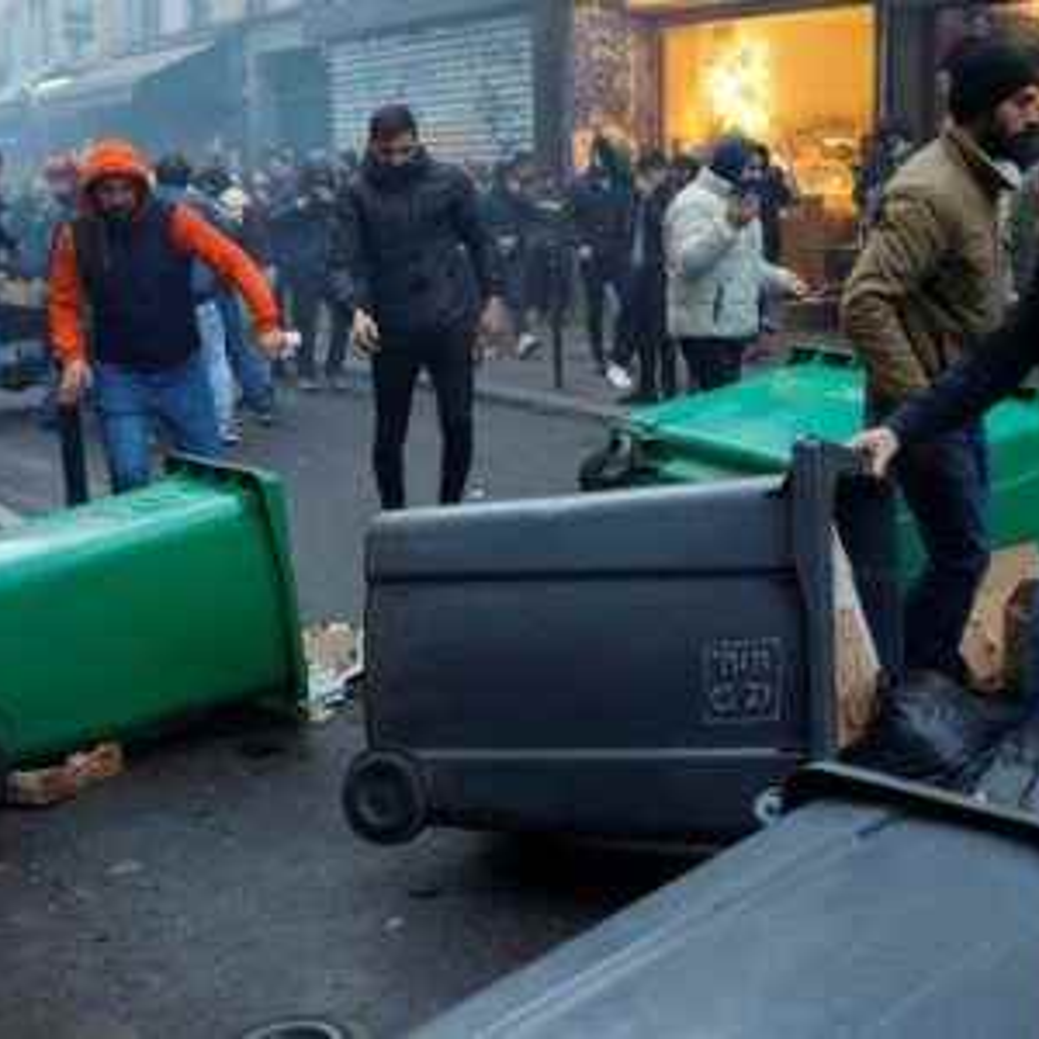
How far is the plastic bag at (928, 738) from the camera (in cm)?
410.9
